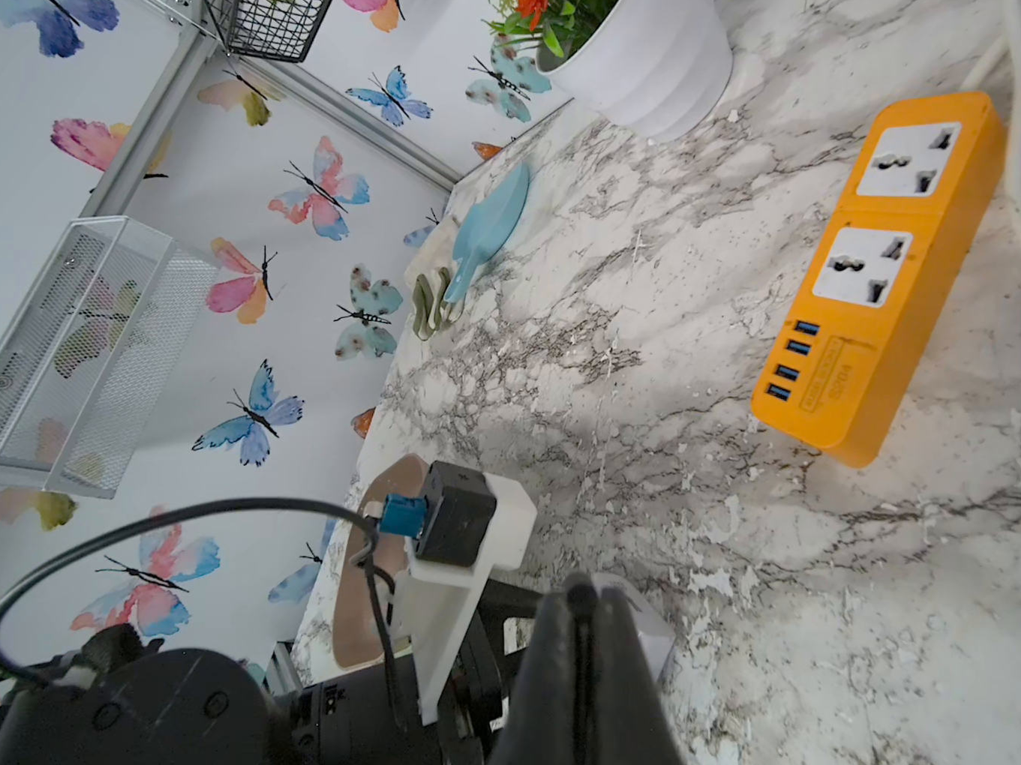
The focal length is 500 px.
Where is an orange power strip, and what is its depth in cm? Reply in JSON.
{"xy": [903, 225], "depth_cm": 21.6}
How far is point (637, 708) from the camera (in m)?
0.07
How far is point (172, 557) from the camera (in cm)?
66.4
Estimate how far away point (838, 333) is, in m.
0.22
